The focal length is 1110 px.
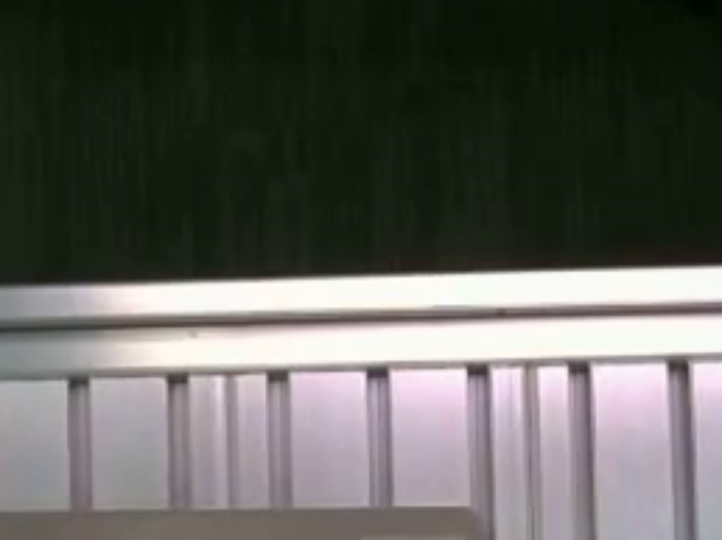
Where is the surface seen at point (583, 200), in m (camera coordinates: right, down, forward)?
(0.250, -0.076, 1.260)

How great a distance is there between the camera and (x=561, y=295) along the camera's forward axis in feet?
1.45

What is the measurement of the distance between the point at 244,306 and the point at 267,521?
8.6 cm

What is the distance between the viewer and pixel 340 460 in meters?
0.43

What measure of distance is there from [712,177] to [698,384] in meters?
0.88

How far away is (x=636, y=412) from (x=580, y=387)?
0.02m

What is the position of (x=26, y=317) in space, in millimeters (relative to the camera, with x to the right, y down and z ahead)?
(-133, 20, 445)

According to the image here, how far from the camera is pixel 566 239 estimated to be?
125.2cm

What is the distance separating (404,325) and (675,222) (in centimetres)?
88.1

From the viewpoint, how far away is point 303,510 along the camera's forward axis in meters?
0.42

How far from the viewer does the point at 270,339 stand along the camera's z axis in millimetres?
442

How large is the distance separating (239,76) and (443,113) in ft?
0.77

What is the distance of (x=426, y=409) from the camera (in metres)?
0.44

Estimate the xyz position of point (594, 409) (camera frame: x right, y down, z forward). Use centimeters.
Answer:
(9.3, 5.6, 43.5)

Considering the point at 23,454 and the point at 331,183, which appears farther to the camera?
the point at 331,183

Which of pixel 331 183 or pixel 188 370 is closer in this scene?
pixel 188 370

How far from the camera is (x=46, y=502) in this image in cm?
43.3

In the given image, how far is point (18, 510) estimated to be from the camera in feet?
1.40

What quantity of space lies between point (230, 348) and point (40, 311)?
77mm

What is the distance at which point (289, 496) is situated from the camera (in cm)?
43.0
